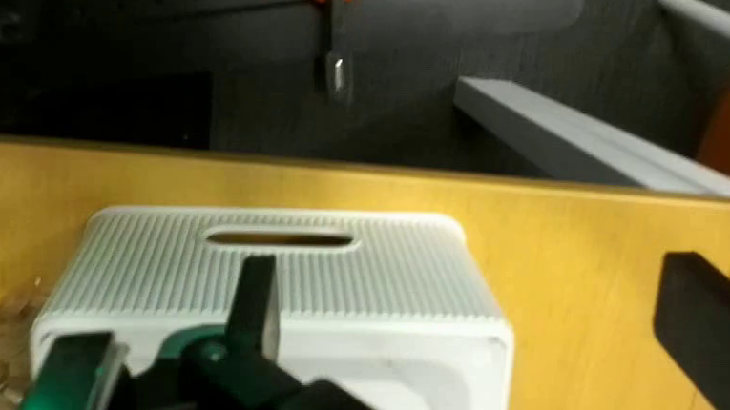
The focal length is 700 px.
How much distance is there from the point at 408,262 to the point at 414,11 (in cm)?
17.9

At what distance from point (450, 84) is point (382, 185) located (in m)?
0.786

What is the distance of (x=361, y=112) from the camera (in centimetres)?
126.2

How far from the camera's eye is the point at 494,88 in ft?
3.810

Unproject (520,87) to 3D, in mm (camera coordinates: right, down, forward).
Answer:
(263, -200, 1197)

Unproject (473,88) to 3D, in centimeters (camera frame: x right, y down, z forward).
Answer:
(17.9, -19.3, 116.1)

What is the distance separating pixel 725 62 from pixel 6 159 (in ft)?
3.606

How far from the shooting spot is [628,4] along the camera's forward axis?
4.152 feet

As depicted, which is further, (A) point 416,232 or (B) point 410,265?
(A) point 416,232

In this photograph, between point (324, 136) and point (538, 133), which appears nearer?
point (538, 133)

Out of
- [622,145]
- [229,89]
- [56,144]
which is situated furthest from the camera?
[229,89]

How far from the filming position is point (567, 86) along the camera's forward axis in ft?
4.245

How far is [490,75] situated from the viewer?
1272mm

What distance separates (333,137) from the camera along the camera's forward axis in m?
1.270

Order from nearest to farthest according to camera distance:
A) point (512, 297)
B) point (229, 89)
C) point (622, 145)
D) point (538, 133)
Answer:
point (512, 297)
point (622, 145)
point (538, 133)
point (229, 89)

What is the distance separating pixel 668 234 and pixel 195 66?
383mm

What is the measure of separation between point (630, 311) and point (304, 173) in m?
0.288

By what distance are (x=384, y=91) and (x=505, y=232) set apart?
753mm

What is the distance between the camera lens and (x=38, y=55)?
1.555ft

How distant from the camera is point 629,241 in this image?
55.4 cm

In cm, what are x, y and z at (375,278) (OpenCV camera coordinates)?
(0.6, 4.5, 42.5)

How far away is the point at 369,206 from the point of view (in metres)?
0.526
